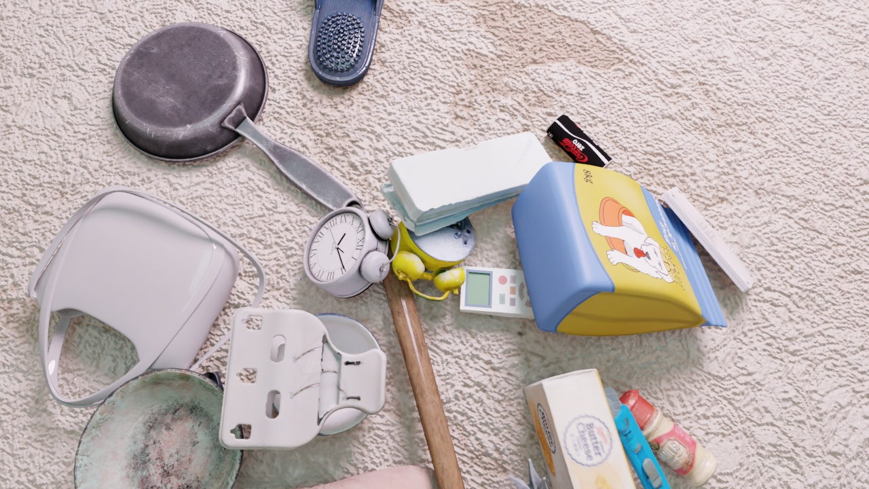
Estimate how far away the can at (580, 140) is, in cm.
72.8
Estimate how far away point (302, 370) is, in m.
0.54
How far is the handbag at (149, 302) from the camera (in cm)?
63.3
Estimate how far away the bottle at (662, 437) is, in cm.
63.8
